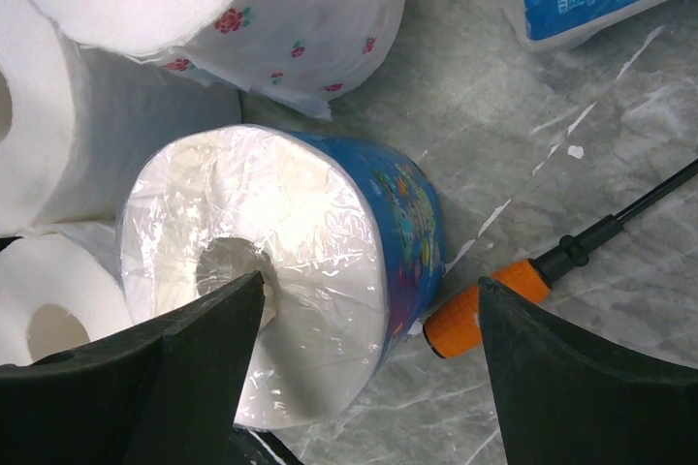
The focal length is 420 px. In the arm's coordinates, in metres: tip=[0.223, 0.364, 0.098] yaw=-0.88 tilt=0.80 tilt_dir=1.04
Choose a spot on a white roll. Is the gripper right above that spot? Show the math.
White roll: pixel (75, 111)
Spot straight below the gripper: (367, 283)
Error right in the picture ≈ -0.113 m
Error up in the picture ≈ 0.063 m
Picture right, in the arm's axes = (cos(yaw), sin(yaw)) = (cos(-0.88), sin(-0.88)) = (0.637, -0.771)
Picture up, in the arm's axes = (-sin(yaw), cos(yaw)) = (0.771, 0.637)
Move = error right * picture right + error up * picture up = -0.113 * (0.637, -0.771) + 0.063 * (0.771, 0.637) = (-0.023, 0.127) m
New position = tip + move = (0.223, 0.364) + (-0.023, 0.127) = (0.200, 0.491) m
Length of the move = sqrt((-0.023)^2 + 0.127^2) = 0.129 m
Lined up (within 0.02 m)? 0.129 >= 0.02, so no
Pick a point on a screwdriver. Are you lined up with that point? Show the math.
Screwdriver: pixel (531, 276)
Spot straight below the gripper: (367, 283)
Error right in the picture ≈ 0.055 m
Error up in the picture ≈ -0.009 m
Picture right, in the arm's axes = (cos(yaw), sin(yaw)) = (cos(-0.88), sin(-0.88)) = (0.637, -0.771)
Picture up, in the arm's axes = (-sin(yaw), cos(yaw)) = (0.771, 0.637)
Move = error right * picture right + error up * picture up = 0.055 * (0.637, -0.771) + (-0.009) * (0.771, 0.637) = (0.028, -0.048) m
New position = tip + move = (0.223, 0.364) + (0.028, -0.048) = (0.251, 0.316) m
Length of the move = sqrt(0.028^2 + (-0.048)^2) = 0.056 m
Lined up (within 0.02 m)? 0.056 >= 0.02, so no
